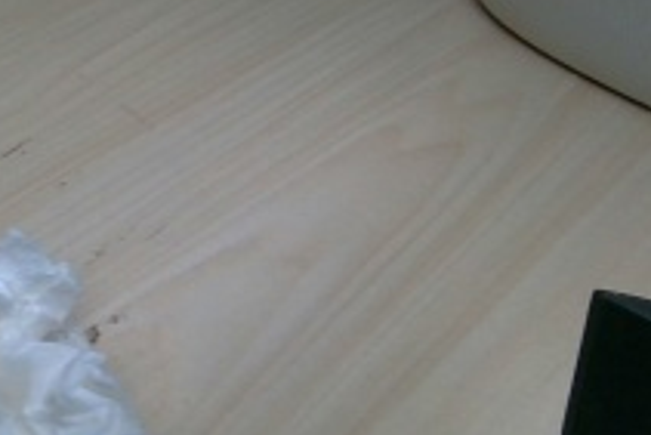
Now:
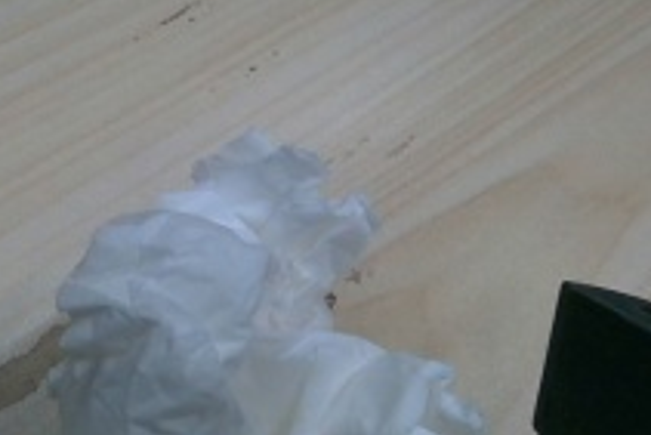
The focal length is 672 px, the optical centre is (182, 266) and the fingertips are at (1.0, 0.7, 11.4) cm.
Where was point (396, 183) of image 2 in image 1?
[150, 256]
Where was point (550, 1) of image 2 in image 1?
[272, 128]
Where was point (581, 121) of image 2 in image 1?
[281, 209]
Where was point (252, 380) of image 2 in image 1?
out of view
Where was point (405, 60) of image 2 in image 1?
[168, 172]
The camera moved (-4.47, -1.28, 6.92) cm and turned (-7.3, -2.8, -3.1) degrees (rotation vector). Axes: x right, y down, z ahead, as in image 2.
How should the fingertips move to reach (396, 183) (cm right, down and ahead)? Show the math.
Match in image 1: (150, 256)
Lens distortion: small
Without the rotation = (150, 256) rotated by (7.3, 2.8, 3.1) degrees = (186, 169)
Disparity in x = 186 − 396 = -210 px
Pixels from centre = 186 − 182 = 4 px
Depth = (focal length × move right − pixels from centre × move ahead) / disparity = (672 × (-4.47) − 4 × 6.92) / (-210) = (-3003.84 − 27.68) / (-210) = -3031.52 / (-210) = 14.4 cm
Right of the camera = (x − centre x) × depth / focal length = (396 − 182) × 14.4 / 672 = 4.6 cm
Down from the camera = (y − centre y) × depth / focal length = (183 − 266) × 14.4 / 672 = -1.8 cm
Offset = (right, down, depth) − fingertips = (4.6, -1.8, 14.4) − (1.0, 0.7, 11.4) = (3.6, -2.5, 3.0) cm
Would closing now pinch that exact spot? no
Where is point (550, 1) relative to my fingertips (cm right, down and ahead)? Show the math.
Match in image 1: (272, 128)
Lens distortion: small
Without the rotation = (272, 128) rotated by (7.3, 2.8, 3.1) degrees = (320, 41)
Disparity in x = 320 − 550 = -230 px
Pixels from centre = 320 − 182 = 138 px
Depth = (focal length × move right − pixels from centre × move ahead) / disparity = (672 × (-4.47) − 138 × 6.92) / (-230) = (-3003.84 − 954.96) / (-230) = -3958.8 / (-230) = 17.2 cm
Right of the camera = (x − centre x) × depth / focal length = (550 − 182) × 17.2 / 672 = 9.4 cm
Down from the camera = (y − centre y) × depth / focal length = (1 − 266) × 17.2 / 672 = -6.8 cm
Offset = (right, down, depth) − fingertips = (9.4, -6.8, 17.2) − (1.0, 0.7, 11.4) = (8.4, -7.5, 5.8) cm
Would closing now pinch that exact spot? no
